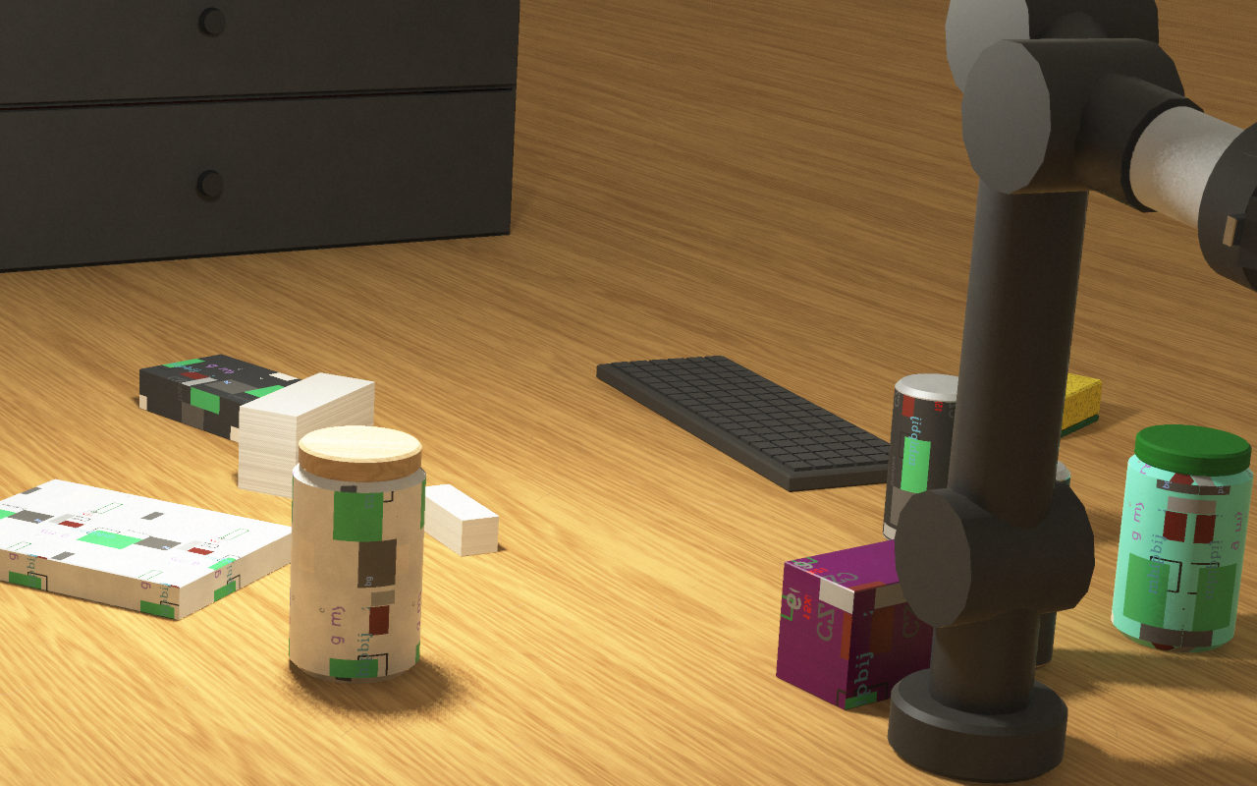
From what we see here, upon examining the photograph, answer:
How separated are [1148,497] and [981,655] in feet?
0.879

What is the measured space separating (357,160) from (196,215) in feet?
0.636

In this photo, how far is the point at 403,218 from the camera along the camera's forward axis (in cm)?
284.9

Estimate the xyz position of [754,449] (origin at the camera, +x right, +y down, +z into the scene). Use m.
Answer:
(0.102, 0.046, 2.098)

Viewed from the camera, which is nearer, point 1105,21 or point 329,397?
point 1105,21

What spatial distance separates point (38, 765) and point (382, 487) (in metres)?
0.262

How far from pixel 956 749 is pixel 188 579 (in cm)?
52.3

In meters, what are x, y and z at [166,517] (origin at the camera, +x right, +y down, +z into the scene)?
(-0.323, 0.087, 1.815)

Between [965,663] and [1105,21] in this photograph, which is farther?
[965,663]

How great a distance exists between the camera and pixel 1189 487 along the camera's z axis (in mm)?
1697

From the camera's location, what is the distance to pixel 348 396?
2002 mm

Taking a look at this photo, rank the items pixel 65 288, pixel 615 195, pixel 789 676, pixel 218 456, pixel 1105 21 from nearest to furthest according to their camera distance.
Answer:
pixel 1105 21 < pixel 789 676 < pixel 218 456 < pixel 65 288 < pixel 615 195

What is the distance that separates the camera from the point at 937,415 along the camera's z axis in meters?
1.874

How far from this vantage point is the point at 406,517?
1576mm

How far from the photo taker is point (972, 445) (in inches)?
58.07

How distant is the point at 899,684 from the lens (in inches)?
60.96

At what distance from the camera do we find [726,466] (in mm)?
2097
